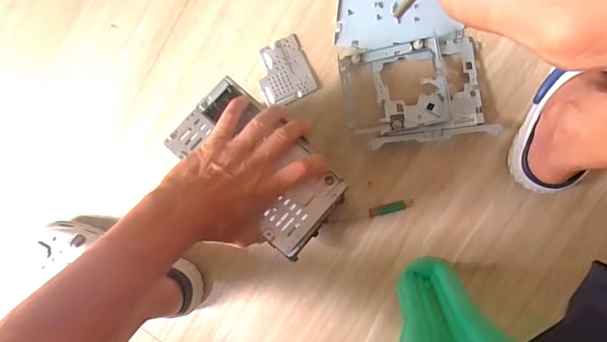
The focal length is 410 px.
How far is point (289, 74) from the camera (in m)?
0.605
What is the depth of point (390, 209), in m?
0.595
